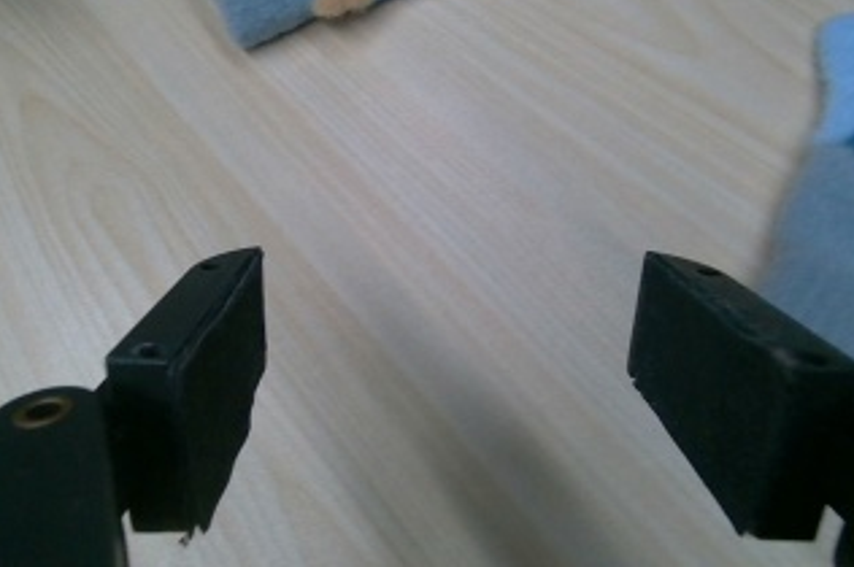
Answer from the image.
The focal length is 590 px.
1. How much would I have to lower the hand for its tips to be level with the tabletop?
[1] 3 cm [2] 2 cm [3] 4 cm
3
